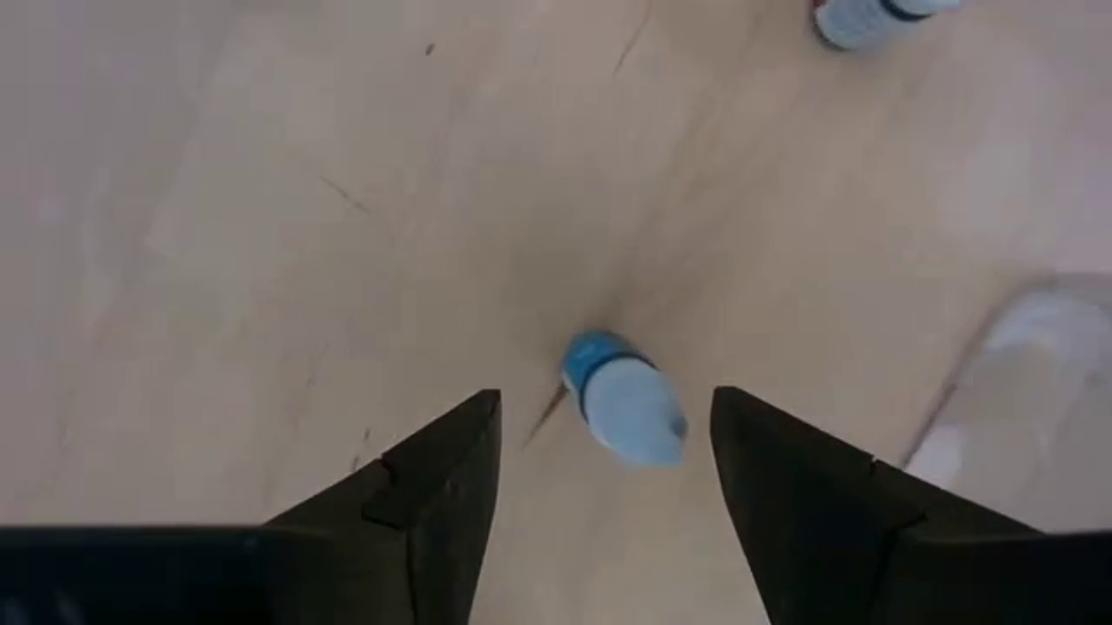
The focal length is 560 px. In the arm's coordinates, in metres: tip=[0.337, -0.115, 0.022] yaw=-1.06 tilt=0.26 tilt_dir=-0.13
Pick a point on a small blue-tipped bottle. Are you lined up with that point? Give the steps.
Small blue-tipped bottle: at (622, 393)
Going straight down, the gripper lands at: (613, 416)
Gap right in the image ≈ 0.001 m
Gap up in the image ≈ 0.005 m
Image right, in the arm's axes = (cos(yaw), sin(yaw)) = (cos(-1.06), sin(-1.06)) = (0.489, -0.872)
Image up, in the arm's axes = (-sin(yaw), cos(yaw)) = (0.872, 0.489)
Move = gap right × image right + gap up × image up = 0.001 × (0.489, -0.872) + 0.005 × (0.872, 0.489) = (0.005, 0.002) m
Goal = tip + move = (0.337, -0.115) + (0.005, 0.002) = (0.342, -0.113) m
Distance to move = √(0.005² + 0.002²) = 0.005 m
Lined up (within 0.02 m)? 0.005 < 0.02, so yes
